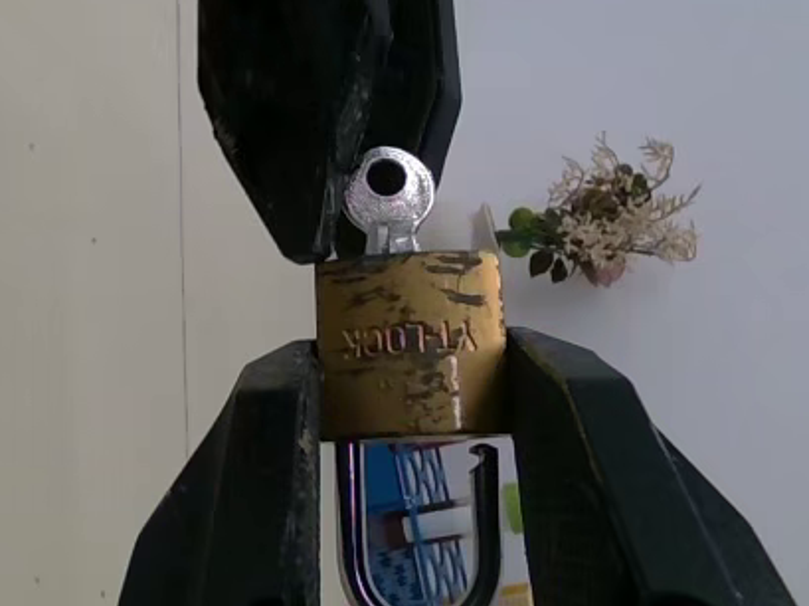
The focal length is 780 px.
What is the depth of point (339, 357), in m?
0.100
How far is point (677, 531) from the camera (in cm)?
6.3
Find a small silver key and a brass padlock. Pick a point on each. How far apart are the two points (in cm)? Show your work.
Small silver key: at (386, 191), depth ~ 10.7 cm
Brass padlock: at (412, 333), depth ~ 9.8 cm
Offset across the image ~ 1.9 cm
Depth offset = 10.7 - 9.8 = 0.9 cm
Total distance = sqrt(offset across the image**2 + depth offset**2) = sqrt(1.9**2 + 0.9**2) = 2.1 cm
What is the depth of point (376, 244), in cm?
10.7
